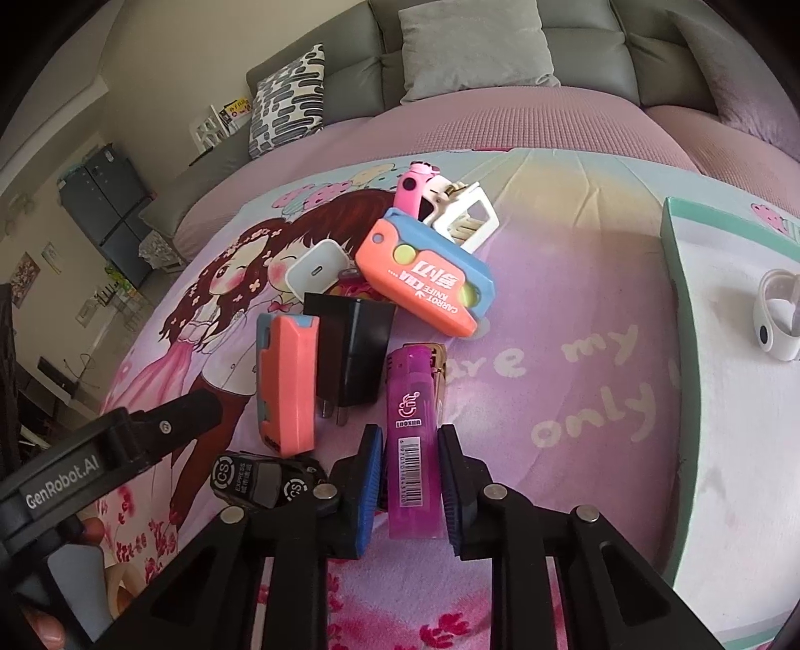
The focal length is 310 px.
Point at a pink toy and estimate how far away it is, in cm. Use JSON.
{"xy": [412, 192], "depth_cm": 16.3}
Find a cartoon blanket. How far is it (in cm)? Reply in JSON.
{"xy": [574, 310], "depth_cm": 14.3}
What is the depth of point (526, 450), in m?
0.117
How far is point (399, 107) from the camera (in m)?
0.586
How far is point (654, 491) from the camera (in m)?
0.084
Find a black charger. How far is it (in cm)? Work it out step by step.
Position in the image: (349, 360)
Opposite edges: (336, 407), (350, 297)
Size in pixels = √((350 - 336)² + (407 - 297)²) = 111 px
Real size ≈ 5.0 cm
Depth = focal length × real size / size in pixels = 310 × 5.0 / 111 = 14.0 cm
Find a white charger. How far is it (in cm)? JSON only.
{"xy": [317, 267], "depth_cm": 18.5}
